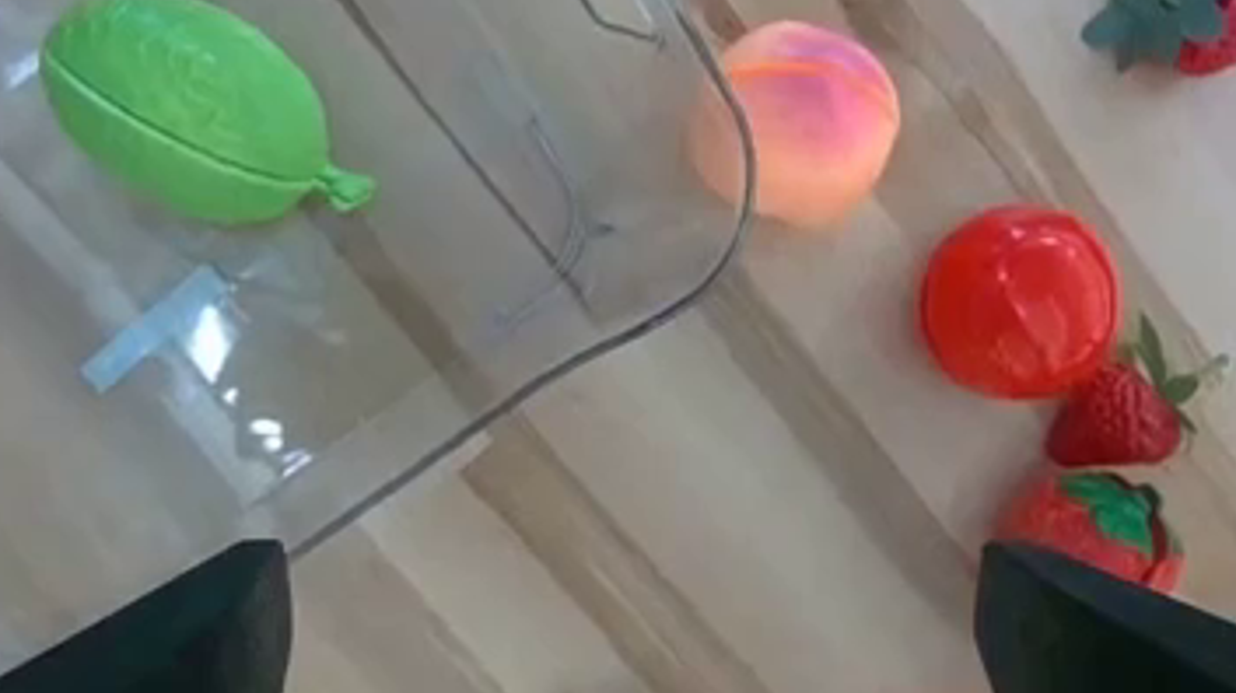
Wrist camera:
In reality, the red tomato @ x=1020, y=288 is 51 millimetres wide.
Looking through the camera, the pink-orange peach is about 289 millimetres away.
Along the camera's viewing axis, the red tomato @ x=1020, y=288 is 306 millimetres out.
